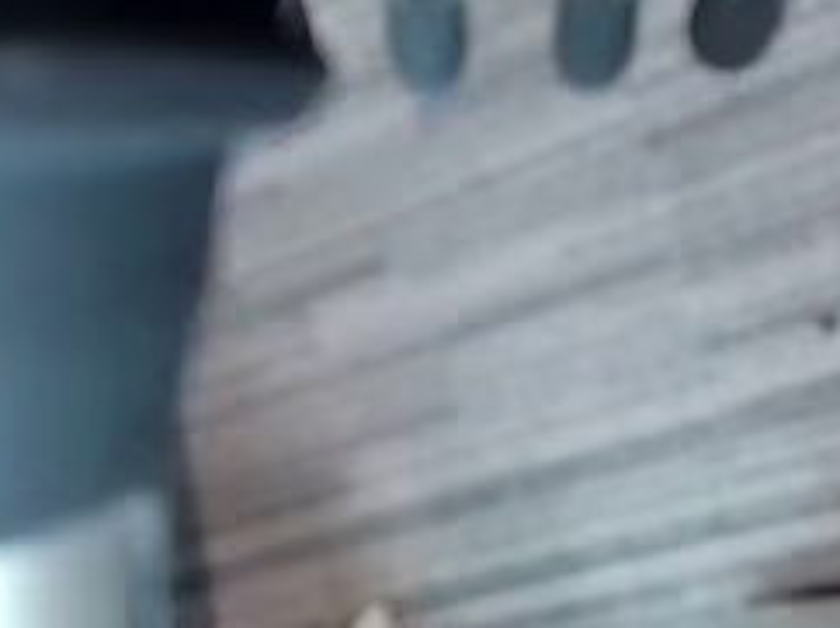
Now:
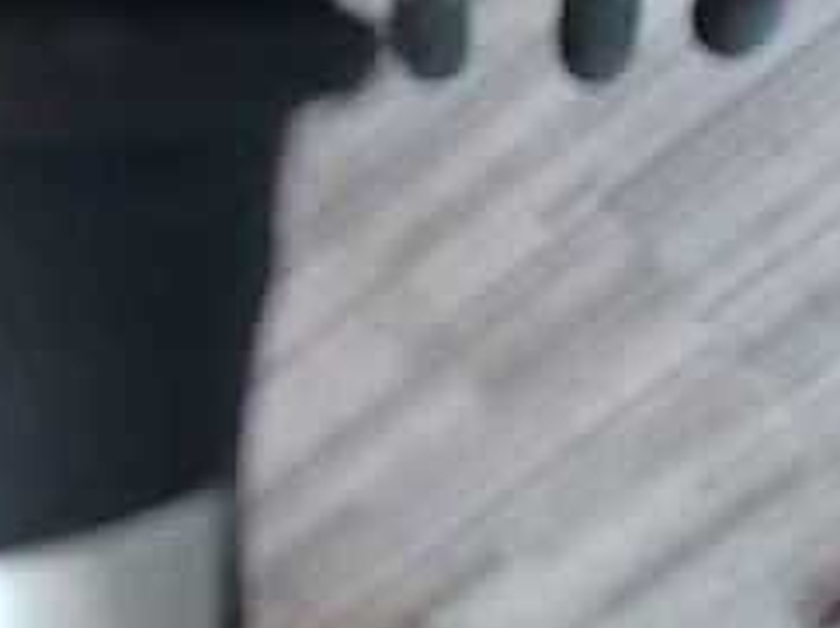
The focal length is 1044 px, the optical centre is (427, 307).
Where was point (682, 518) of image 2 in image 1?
[533, 279]
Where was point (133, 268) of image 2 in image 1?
on the gripper
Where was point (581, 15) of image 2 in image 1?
on the gripper
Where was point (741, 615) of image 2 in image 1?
[552, 375]
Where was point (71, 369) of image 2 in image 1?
on the gripper
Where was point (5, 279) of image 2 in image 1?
on the gripper
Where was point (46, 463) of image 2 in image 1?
on the gripper
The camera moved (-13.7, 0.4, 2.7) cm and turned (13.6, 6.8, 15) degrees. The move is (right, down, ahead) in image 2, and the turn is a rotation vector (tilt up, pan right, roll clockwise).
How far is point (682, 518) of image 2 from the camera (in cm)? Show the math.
In image 1: (533, 279)
Lens distortion: small
Without the rotation = (533, 279) rotated by (-13.6, -6.8, -15) degrees = (432, 516)
Parallax in x = 432 - 682 = -250 px
Pixels from centre = 432 - 427 = 5 px
Depth = (focal length * move right - pixels from centre * move ahead) / parallax = (1044 * (-13.7) - 5 * 2.7) / (-250) = (-14302.8 - 13.5) / (-250) = -14316.3 / (-250) = 57.3 cm
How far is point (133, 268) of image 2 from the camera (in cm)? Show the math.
In image 1: it moves with the camera, so can't triangulate
Estimated depth: about 4.9 cm
